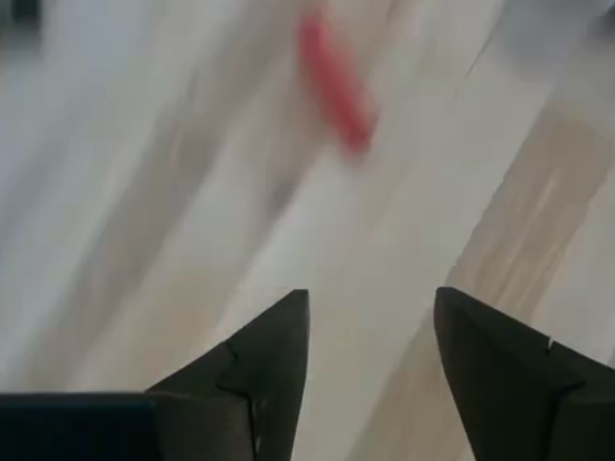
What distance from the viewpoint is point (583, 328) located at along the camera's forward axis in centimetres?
20.5

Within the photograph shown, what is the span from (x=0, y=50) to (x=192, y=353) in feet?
0.618

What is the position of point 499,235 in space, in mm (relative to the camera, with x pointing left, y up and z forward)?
(-100, -2, 211)

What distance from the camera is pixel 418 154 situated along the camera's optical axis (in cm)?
21.7

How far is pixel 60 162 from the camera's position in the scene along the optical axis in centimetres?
22.5

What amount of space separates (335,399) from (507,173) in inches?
5.73

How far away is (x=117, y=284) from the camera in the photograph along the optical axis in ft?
0.713

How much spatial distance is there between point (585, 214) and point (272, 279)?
0.167 meters

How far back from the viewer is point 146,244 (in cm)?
21.9

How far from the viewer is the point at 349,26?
0.741 feet

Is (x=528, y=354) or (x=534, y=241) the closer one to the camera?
(x=528, y=354)

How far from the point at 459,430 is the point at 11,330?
227 mm

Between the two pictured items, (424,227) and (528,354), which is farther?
(424,227)

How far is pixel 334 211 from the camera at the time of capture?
8.52 inches

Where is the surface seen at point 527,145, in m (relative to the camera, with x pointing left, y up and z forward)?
(-0.117, 0.045, 0.215)

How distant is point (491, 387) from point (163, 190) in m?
0.188

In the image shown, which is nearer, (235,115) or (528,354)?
(528,354)

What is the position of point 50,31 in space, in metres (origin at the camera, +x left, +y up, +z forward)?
(0.136, 0.105, 0.232)

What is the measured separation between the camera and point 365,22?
8.89 inches

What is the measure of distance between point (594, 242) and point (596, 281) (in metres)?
0.020

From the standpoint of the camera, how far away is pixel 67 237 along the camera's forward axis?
22.1 centimetres
